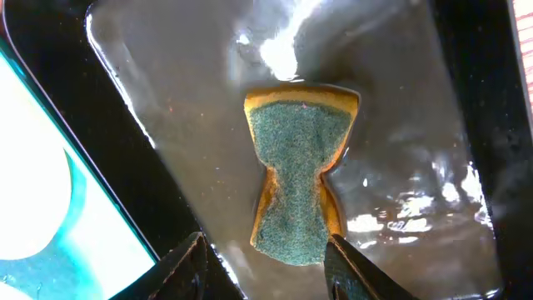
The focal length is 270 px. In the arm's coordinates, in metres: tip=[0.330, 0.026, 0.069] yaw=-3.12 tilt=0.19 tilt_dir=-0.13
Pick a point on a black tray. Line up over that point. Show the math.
Black tray: at (166, 174)
Spot straight below the gripper: (280, 185)
Error right in the picture ≈ -0.078 m
Error up in the picture ≈ -0.016 m, after correcting for the viewing angle (in raw pixels, the point is above the landing spot)
Picture right, in the arm's axes = (cos(yaw), sin(yaw)) = (cos(-3.12), sin(-3.12)) = (-1.000, -0.022)
Picture up, in the arm's axes = (-sin(yaw), cos(yaw)) = (0.022, -1.000)
Move = error right × picture right + error up × picture up = -0.078 × (-1.000, -0.022) + (-0.016) × (0.022, -1.000) = (0.078, 0.018) m
Target = tip + move = (0.330, 0.026) + (0.078, 0.018) = (0.408, 0.044) m
Distance to move = √(0.078² + 0.018²) = 0.080 m
Already lined up (within 0.02 m)? 0.080 ≥ 0.02, so no
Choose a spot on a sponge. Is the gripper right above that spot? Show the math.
Sponge: at (301, 170)
Spot straight below the gripper: (280, 185)
Error right in the picture ≈ 0.010 m
Error up in the picture ≈ 0.010 m
Picture right, in the arm's axes = (cos(yaw), sin(yaw)) = (cos(-3.12), sin(-3.12)) = (-1.000, -0.022)
Picture up, in the arm's axes = (-sin(yaw), cos(yaw)) = (0.022, -1.000)
Move = error right × picture right + error up × picture up = 0.010 × (-1.000, -0.022) + 0.010 × (0.022, -1.000) = (-0.010, -0.010) m
Target = tip + move = (0.330, 0.026) + (-0.010, -0.010) = (0.320, 0.016) m
Distance to move = √((-0.010)² + (-0.010)²) = 0.014 m
Lined up (within 0.02 m)? 0.014 < 0.02, so yes
